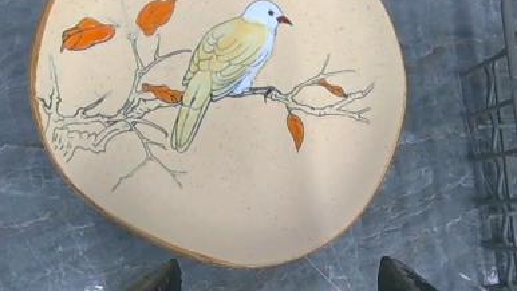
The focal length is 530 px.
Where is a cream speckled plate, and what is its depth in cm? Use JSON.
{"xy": [218, 71], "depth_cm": 29.7}
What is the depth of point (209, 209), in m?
0.28
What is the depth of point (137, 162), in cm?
27.8
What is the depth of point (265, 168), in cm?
29.8
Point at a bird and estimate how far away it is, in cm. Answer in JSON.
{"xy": [233, 50], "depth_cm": 30.0}
